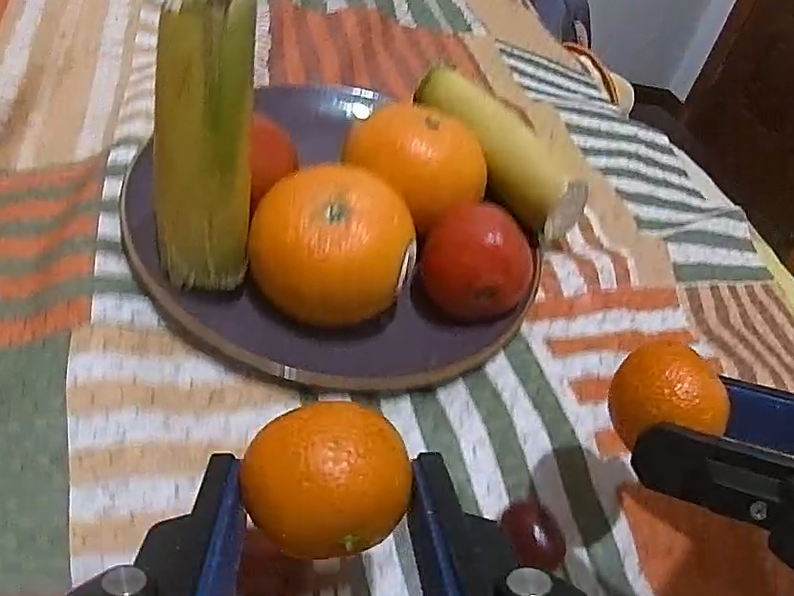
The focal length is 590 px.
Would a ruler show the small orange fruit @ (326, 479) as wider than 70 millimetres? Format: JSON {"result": false}
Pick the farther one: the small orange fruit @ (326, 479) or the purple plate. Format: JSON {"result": "purple plate"}
